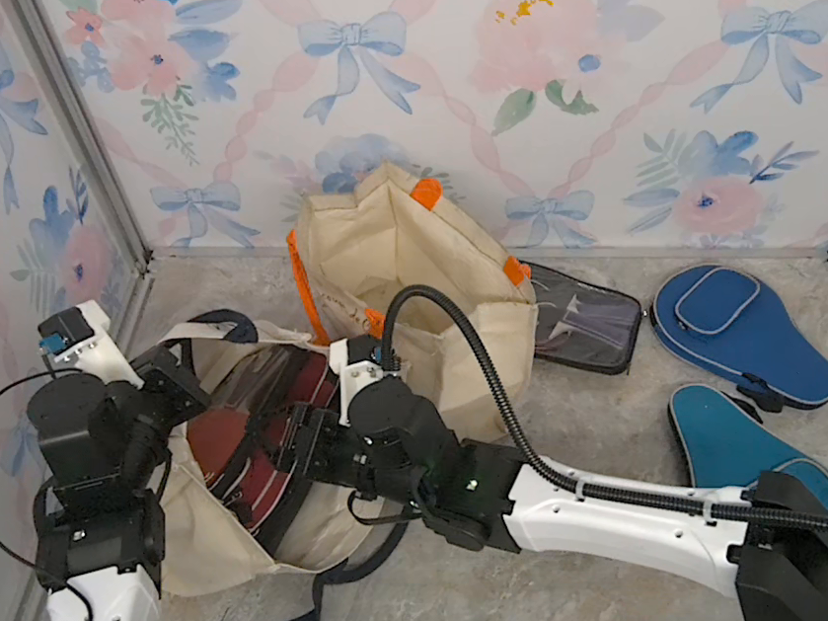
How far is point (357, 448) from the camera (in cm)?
66.9
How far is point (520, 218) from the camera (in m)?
1.216
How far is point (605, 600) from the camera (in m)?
0.876
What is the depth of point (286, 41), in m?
0.978
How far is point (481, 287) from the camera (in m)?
0.954
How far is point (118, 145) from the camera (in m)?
1.100
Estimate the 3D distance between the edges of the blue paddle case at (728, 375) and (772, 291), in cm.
16.6
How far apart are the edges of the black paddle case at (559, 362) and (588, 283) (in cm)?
15.8
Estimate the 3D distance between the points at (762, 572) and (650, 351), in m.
0.663
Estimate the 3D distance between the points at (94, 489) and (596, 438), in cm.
65.2
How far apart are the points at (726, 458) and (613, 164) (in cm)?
47.0
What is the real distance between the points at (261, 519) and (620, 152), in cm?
73.7
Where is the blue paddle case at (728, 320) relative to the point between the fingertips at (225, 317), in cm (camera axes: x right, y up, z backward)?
64.0, 0.1, -33.0
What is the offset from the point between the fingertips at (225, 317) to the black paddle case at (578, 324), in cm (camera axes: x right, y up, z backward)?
42.3, -0.5, -35.3
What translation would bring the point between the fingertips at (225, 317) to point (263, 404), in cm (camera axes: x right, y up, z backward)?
1.0, -10.1, -11.7
